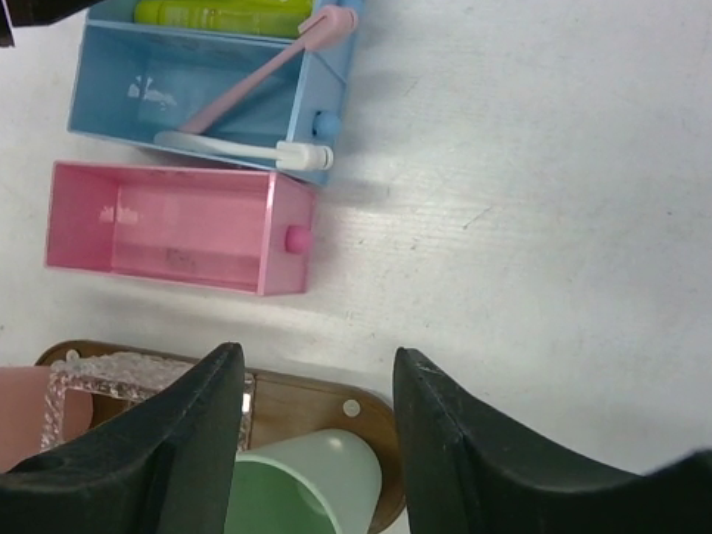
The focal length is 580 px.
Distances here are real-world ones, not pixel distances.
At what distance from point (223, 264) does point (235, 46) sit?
0.497 feet

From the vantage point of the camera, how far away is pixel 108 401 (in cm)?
41.9

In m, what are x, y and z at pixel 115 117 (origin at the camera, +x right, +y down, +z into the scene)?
(-0.177, -0.110, 0.422)

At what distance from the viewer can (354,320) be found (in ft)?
1.314

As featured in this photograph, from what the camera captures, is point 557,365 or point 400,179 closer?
point 557,365

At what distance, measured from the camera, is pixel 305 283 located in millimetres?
409

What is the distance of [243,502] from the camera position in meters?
0.311

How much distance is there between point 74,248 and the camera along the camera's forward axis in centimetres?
40.5

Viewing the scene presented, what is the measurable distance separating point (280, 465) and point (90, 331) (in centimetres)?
28.2

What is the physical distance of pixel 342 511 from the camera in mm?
253

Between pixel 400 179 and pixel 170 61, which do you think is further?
pixel 170 61

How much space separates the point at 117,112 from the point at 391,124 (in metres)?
0.202

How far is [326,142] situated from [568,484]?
34.0cm

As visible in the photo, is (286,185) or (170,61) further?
(170,61)

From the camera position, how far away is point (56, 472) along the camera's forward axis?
0.215 feet

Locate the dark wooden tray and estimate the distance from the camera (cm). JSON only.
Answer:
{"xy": [302, 396], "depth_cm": 38.0}

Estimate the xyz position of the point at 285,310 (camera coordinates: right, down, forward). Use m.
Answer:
(-0.051, 0.031, 0.414)

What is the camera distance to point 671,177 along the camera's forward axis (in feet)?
1.159
